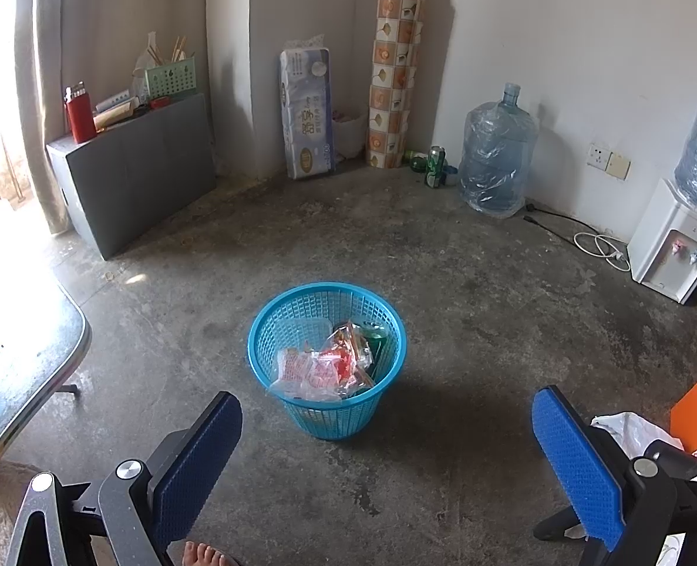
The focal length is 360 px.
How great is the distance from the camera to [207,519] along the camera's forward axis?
51.9 centimetres

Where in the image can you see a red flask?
(78,112)

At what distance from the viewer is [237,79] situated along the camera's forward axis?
45.79 inches

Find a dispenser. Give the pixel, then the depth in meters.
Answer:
(676, 241), 0.834 meters

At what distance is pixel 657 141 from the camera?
0.902m

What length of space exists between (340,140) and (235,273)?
0.774 metres

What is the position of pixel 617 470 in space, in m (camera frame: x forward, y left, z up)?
(0.065, -0.069, -0.049)

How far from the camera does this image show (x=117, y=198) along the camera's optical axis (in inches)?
39.34

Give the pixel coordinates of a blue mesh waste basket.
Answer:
(328,359)

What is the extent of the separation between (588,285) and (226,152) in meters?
1.482

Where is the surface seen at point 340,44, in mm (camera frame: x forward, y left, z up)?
(1360, 63, 1064)

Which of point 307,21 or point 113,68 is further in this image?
point 307,21

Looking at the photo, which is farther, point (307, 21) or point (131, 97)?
point (307, 21)

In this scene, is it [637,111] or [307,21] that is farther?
[307,21]

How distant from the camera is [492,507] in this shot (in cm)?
53.5

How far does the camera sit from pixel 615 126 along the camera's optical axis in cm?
98.6

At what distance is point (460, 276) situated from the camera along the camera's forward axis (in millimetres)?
1004

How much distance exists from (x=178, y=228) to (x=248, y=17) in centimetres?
78.5

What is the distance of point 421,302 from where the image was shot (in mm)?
926

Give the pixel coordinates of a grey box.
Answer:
(136, 165)

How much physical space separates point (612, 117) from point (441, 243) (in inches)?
33.66
